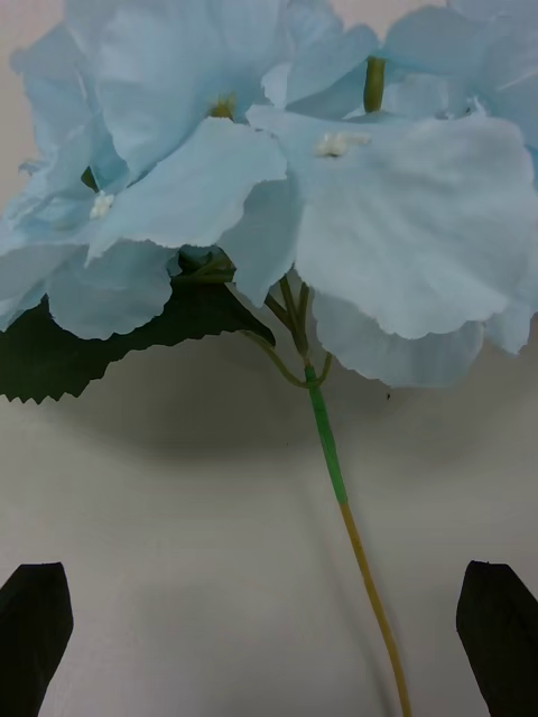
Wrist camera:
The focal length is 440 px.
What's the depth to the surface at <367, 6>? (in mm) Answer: 196
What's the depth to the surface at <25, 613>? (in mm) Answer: 87
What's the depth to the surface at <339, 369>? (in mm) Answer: 167
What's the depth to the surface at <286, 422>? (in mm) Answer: 162
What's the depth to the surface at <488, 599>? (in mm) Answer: 92
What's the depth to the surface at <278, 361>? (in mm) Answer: 166
